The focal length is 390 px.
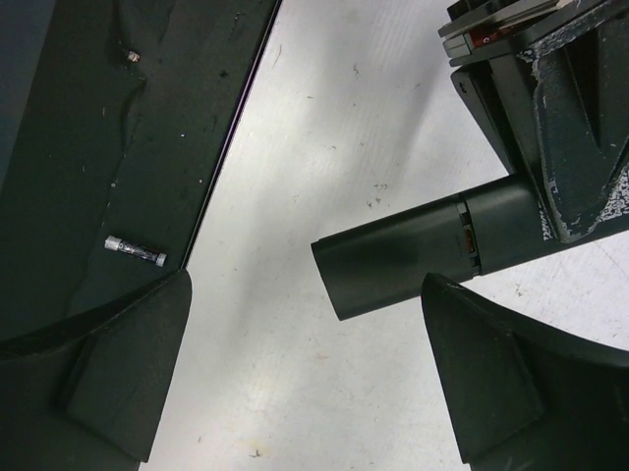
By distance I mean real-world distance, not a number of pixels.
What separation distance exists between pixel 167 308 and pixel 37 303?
22.1 centimetres

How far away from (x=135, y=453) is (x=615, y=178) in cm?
18.4

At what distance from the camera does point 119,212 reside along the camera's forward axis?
0.279 metres

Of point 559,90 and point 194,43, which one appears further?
point 194,43

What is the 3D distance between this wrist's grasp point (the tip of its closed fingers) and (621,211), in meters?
0.129

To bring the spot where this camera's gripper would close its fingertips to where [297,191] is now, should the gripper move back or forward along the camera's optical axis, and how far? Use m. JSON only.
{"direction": "forward", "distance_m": 0.143}

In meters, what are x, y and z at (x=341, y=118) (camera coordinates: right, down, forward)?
(0.022, -0.086, 0.287)

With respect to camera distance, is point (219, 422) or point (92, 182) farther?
point (219, 422)

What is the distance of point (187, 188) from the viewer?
0.283 meters

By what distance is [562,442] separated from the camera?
7.0 cm

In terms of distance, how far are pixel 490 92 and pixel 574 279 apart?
0.255m

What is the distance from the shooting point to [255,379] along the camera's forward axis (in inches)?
12.38

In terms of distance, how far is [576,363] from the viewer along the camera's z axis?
66 mm

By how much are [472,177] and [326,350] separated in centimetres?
18.2

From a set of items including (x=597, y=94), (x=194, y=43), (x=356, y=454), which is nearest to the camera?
(x=597, y=94)

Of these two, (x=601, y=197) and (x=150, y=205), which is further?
(x=150, y=205)

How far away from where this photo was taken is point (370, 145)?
293 millimetres

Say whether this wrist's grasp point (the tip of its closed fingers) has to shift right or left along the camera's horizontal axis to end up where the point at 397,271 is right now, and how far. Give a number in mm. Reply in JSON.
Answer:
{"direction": "right", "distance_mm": 38}

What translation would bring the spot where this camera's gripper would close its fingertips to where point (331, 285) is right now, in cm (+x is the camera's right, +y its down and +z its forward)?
(1.1, 0.2, 1.1)

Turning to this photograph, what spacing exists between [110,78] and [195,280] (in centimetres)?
15.4

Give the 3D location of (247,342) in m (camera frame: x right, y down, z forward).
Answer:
(-0.052, 0.087, 0.308)

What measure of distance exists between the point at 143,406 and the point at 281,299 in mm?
196

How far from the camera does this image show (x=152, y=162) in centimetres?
27.7

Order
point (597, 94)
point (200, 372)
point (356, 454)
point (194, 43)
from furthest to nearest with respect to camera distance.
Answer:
point (356, 454)
point (200, 372)
point (194, 43)
point (597, 94)

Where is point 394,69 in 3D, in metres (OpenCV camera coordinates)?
(0.061, -0.122, 0.285)

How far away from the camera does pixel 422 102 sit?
29.2 cm

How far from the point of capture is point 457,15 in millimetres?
158
